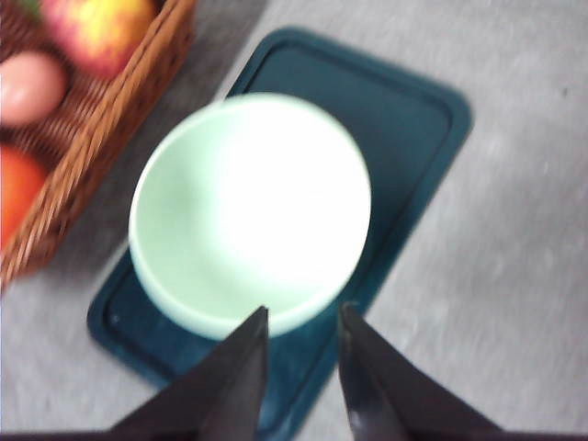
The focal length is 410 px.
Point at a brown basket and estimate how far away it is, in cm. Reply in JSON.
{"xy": [80, 140], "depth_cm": 24.9}
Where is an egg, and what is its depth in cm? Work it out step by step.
Position in the image: (33, 77)
Edges: (33, 50), (33, 121)
Span in pixels = 121 - 50 = 71 px
Physical span ≈ 5.0 cm
Distance from the camera = focal length · physical span / span in pixels = 410 · 5.0 / 71 = 28.9 cm
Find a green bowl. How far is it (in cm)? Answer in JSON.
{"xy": [252, 201], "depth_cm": 27.4}
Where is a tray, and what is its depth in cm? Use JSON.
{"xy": [407, 121], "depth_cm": 27.8}
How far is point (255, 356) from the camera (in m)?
0.099
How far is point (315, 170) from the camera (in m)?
0.248
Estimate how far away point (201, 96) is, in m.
0.315
